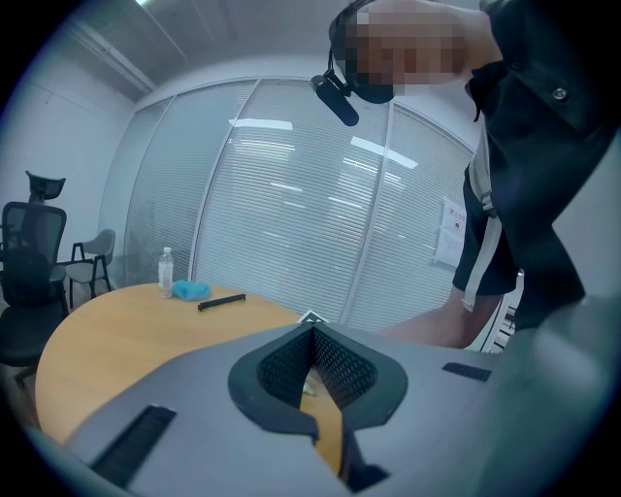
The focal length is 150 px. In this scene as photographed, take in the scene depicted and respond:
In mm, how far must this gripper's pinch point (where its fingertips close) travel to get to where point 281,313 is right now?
709

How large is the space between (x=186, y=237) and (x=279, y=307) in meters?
0.831

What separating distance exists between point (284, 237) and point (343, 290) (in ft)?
1.598

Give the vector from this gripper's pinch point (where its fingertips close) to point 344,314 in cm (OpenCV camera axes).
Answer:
(20.9, 38.4, 75.9)

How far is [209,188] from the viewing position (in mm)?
838

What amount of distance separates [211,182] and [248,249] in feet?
1.793

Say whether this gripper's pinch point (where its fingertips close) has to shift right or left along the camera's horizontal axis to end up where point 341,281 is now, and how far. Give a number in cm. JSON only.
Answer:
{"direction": "right", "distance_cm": 17.5}

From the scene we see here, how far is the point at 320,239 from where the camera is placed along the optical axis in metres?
0.853

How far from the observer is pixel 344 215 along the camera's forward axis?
84.4cm

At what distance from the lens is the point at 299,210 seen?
847 mm

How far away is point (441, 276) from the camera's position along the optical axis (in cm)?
85.0

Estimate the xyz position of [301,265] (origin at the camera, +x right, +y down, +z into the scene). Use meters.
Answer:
(-0.058, 0.112, 0.862)

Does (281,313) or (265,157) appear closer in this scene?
(281,313)

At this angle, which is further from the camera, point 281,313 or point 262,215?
point 262,215

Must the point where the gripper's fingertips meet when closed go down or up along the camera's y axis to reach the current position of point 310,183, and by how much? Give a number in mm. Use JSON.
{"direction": "up", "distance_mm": 433}

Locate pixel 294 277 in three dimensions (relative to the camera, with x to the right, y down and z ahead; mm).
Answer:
(-100, 184, 866)

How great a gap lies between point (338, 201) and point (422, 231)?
0.612 m

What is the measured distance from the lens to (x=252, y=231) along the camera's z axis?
0.859 metres

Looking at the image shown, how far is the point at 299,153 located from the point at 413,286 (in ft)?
3.812

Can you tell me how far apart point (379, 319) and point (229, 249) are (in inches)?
43.37

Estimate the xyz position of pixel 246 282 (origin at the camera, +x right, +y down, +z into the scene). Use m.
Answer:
(-0.410, 0.232, 0.875)

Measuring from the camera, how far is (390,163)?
82.0cm

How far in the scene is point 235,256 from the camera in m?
0.870

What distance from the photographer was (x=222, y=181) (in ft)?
2.775

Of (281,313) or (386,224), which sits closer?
(281,313)
